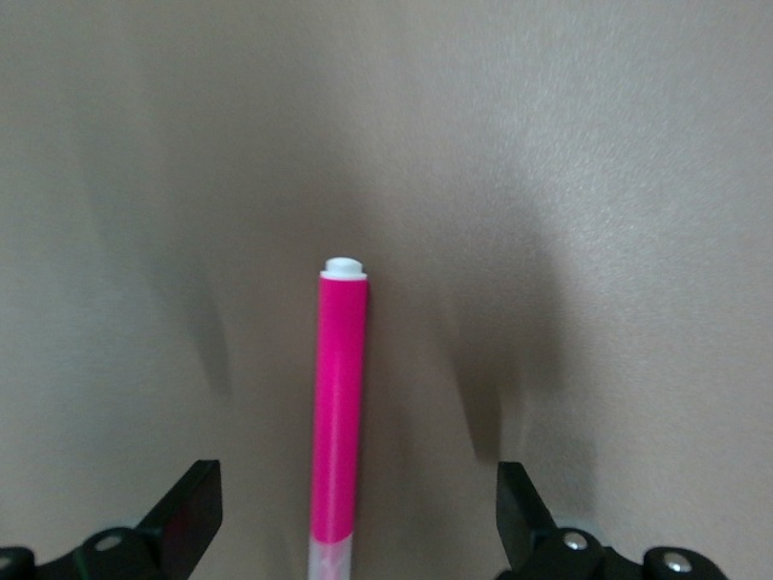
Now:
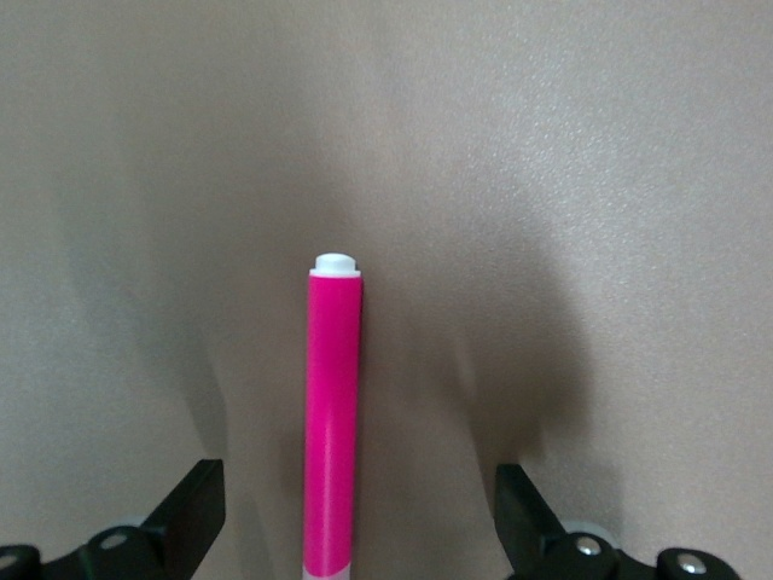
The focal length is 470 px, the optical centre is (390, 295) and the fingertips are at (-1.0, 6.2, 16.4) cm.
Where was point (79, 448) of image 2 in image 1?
[109, 425]
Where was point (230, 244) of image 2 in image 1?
[249, 243]
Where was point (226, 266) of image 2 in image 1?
[245, 263]
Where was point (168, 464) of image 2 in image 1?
[188, 442]
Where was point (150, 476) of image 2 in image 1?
[172, 452]
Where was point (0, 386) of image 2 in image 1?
[42, 367]
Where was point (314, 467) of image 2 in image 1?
[321, 450]
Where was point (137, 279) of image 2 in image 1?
[164, 274]
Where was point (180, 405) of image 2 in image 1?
[201, 389]
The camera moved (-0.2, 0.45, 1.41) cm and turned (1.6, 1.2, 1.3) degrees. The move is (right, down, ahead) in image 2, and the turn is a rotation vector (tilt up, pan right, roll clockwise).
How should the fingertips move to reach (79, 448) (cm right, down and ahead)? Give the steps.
Match in image 1: (109, 425)
Lens distortion: small, but the point shifts too little to triangulate reliably
Estimated depth ≈ 16.3 cm
Right of the camera = (x − centre x) × depth / focal length = (79 − 390) × 16.3 / 470 = -10.8 cm
Down from the camera = (y − centre y) × depth / focal length = (448 − 295) × 16.3 / 470 = 5.3 cm
Offset = (right, down, depth) − fingertips = (-10.8, 5.3, 16.3) − (-1.0, 6.2, 16.4) = (-9.8, -0.9, -0.1) cm
If I closed now, would that point be between the fingertips? no
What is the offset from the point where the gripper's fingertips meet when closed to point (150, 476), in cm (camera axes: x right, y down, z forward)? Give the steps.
Match in image 1: (172, 452)
Lens distortion: small, but the point shifts too little to triangulate reliably
Estimated depth ≈ 15.8 cm
Right of the camera ≈ -8.2 cm
Down from the camera ≈ 6.2 cm
Offset = (right, down, depth) − fingertips = (-8.2, 6.2, 15.8) − (-1.0, 6.2, 16.4) = (-7.2, 0.0, -0.6) cm
If I closed now, would that point be between the fingertips? no
